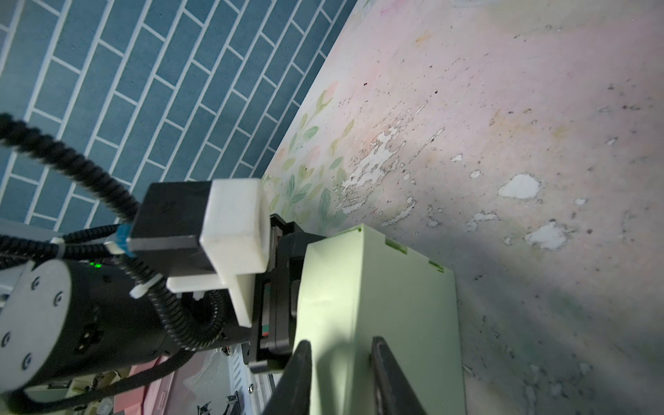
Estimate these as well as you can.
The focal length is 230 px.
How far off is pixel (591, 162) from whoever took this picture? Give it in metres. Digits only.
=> 0.137
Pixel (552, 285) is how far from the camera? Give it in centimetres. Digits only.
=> 13.1
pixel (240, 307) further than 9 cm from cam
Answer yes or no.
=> Yes
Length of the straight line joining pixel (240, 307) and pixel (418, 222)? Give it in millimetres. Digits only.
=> 154
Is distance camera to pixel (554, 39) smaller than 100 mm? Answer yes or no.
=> No
